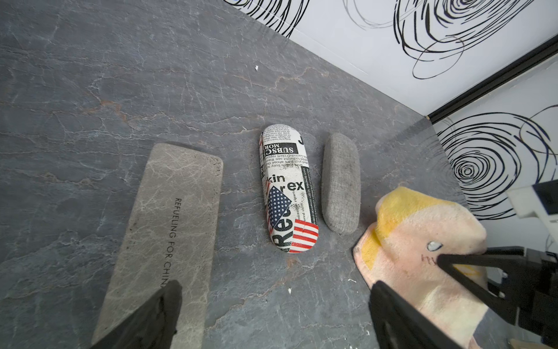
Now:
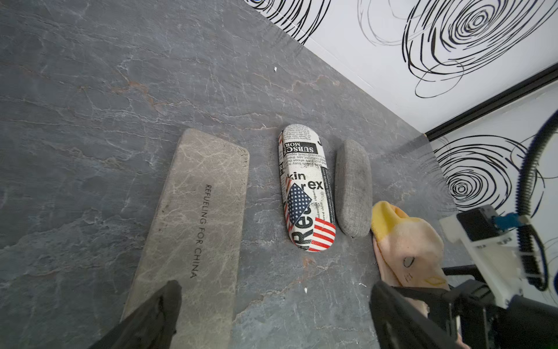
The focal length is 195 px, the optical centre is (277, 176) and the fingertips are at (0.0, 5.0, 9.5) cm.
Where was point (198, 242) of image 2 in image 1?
[167, 257]
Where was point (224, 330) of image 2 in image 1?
[195, 339]
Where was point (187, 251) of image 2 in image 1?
[156, 266]
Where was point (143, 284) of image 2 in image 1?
[111, 302]
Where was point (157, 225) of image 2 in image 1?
[125, 244]
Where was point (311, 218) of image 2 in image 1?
[290, 220]
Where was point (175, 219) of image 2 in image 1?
[144, 235]
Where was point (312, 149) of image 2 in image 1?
[292, 149]
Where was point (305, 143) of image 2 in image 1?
[284, 143]
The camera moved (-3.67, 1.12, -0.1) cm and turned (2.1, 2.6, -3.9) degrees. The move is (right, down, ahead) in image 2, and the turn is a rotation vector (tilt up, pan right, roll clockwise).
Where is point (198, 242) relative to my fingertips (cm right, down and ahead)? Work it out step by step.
Match in image 1: (167, 257)
Lens distortion: small
Without the rotation = (167, 257) rotated by (-2.1, -2.6, 3.9) degrees = (147, 260)
Parallax in x = 147 − 198 = -51 px
Pixels from centre = 147 − 277 = -130 px
Depth = (focal length × move right − pixels from centre × move ahead) / parallax = (195 × (-3.67) − (-130) × (-0.1)) / (-51) = (-715.65 − 13) / (-51) = -728.65 / (-51) = 14.3 cm
Right of the camera ≈ -5.8 cm
Down from the camera ≈ 4.6 cm
From the fingertips = (right, down, depth) − fingertips = (-5.8, 4.6, 14.3) − (0.0, 5.0, 9.5) = (-5.8, -0.4, 4.8) cm
Is that point where the fingertips would close? no
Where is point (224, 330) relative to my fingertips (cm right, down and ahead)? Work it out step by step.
Match in image 1: (195, 339)
Lens distortion: small
Without the rotation = (195, 339) rotated by (-2.1, -2.6, 3.9) degrees = (170, 349)
Parallax in x = 170 − 224 = -54 px
Pixels from centre = 170 − 277 = -107 px
Depth = (focal length × move right − pixels from centre × move ahead) / parallax = (195 × (-3.67) − (-107) × (-0.1)) / (-54) = (-715.65 − 10.7) / (-54) = -726.35 / (-54) = 13.5 cm
Right of the camera ≈ -3.6 cm
Down from the camera ≈ 10.0 cm
From the fingertips = (right, down, depth) − fingertips = (-3.6, 10.0, 13.5) − (0.0, 5.0, 9.5) = (-3.6, 5.0, 4.0) cm
Is that point where the fingertips would close? no
